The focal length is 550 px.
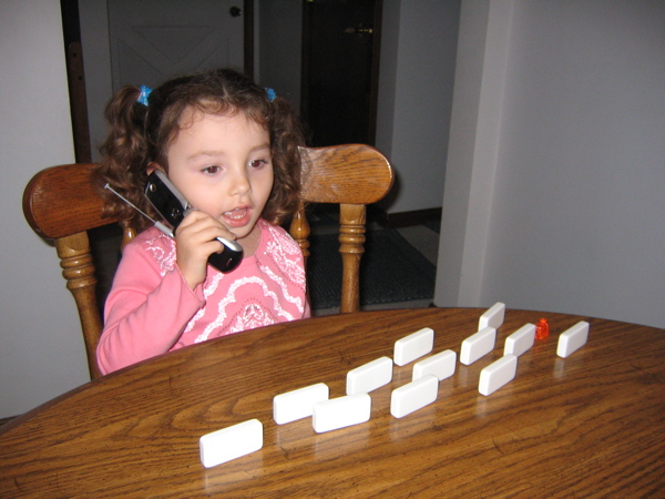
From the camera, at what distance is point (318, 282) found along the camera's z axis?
111 inches

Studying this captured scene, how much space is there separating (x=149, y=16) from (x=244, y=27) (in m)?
0.81

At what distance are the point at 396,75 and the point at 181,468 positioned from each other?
318 centimetres

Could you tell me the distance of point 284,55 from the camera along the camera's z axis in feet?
15.6

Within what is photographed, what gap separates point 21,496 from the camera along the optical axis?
17.6 inches

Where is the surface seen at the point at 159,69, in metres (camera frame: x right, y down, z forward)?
(-1.43, -1.49, 4.52)

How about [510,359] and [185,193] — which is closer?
[510,359]

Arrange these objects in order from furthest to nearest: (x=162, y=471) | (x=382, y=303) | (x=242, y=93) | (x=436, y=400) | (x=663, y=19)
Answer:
1. (x=382, y=303)
2. (x=663, y=19)
3. (x=242, y=93)
4. (x=436, y=400)
5. (x=162, y=471)

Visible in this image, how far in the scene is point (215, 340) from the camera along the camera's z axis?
705 mm

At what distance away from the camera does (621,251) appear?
1.53 metres

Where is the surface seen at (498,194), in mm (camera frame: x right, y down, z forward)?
(617, -204, 2041)

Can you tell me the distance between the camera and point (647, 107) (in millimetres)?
1426

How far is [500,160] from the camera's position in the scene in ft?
6.60

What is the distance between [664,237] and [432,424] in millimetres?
1151

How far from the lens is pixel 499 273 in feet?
6.80

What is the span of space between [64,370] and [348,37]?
311 cm

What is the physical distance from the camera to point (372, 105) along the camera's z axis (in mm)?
3695

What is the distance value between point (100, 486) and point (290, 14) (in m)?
4.65

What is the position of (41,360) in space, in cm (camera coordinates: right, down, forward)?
(-86, 33, 161)

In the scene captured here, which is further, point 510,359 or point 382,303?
point 382,303

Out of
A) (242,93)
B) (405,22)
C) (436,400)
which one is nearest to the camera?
(436,400)

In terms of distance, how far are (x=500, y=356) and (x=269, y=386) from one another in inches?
11.6

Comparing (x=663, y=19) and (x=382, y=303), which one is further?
(x=382, y=303)
